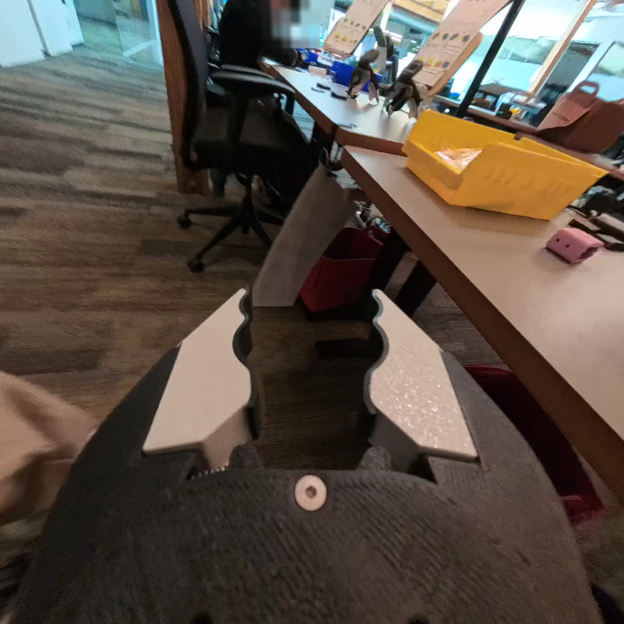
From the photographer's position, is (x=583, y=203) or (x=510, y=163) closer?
(x=510, y=163)

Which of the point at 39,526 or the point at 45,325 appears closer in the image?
the point at 39,526

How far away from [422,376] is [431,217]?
392 mm

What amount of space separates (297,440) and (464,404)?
0.837 metres

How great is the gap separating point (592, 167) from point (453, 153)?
22.4 cm

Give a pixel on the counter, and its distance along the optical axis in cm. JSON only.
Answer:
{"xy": [506, 304], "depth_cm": 27.6}

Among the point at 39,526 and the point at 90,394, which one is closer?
the point at 39,526

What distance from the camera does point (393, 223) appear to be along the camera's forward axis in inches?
16.64

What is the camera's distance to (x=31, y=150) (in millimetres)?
1647

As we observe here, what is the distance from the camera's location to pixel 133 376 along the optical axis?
0.834 m

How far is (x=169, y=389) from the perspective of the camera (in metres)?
0.075

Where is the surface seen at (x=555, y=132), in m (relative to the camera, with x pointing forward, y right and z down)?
(1.835, 1.705, -1.261)

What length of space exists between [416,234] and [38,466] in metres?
0.466

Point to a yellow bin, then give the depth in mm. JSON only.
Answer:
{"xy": [500, 175], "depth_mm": 432}

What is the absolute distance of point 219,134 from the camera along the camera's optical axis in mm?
963

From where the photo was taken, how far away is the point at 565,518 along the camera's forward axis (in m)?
0.050

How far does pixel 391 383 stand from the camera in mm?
78

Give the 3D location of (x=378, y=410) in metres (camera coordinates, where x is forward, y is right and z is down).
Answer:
(0.070, 0.018, 0.026)

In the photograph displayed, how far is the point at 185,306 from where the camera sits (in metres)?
1.073
